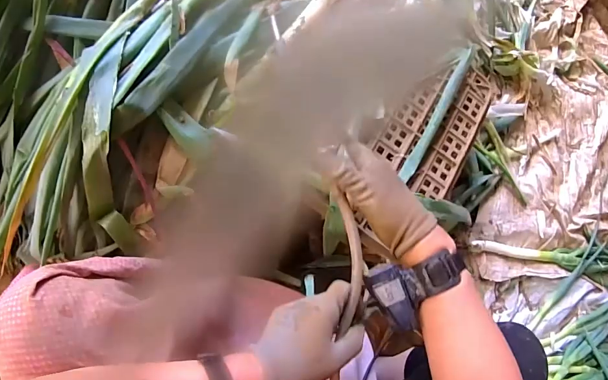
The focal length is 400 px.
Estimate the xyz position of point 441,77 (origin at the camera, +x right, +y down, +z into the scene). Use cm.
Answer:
(25.4, -20.7, 68.4)

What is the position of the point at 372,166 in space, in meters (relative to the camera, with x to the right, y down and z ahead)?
(0.073, -0.025, 0.424)

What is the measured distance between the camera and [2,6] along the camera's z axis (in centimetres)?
44.0

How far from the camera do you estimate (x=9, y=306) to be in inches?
11.00

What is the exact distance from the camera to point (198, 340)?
1.468 ft

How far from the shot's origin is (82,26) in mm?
502

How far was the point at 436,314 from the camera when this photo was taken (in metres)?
0.363

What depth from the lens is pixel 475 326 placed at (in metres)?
0.338

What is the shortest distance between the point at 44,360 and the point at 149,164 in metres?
0.297

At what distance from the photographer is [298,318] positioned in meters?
0.348

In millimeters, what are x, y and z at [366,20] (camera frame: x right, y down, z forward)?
(111, -282, 619)

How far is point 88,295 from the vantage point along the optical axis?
325 millimetres

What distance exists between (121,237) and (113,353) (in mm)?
233

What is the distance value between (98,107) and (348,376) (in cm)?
48.4

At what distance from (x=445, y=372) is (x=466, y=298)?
0.076m

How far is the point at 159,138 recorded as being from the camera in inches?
19.71

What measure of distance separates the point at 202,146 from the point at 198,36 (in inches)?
5.86
